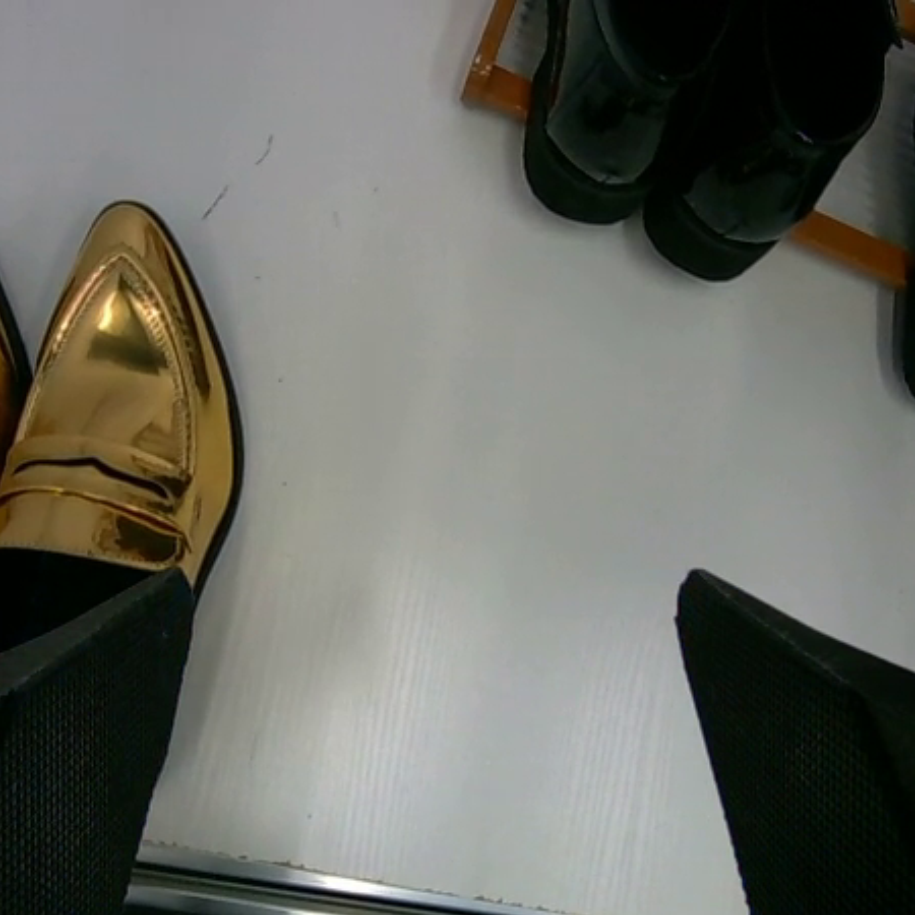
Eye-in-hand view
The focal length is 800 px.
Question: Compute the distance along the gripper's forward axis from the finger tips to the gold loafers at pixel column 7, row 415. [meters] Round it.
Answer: Around 0.18 m

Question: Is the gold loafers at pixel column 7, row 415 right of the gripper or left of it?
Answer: Left

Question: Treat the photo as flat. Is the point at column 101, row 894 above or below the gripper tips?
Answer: Below

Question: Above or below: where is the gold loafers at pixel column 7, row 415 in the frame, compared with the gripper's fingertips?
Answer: Above

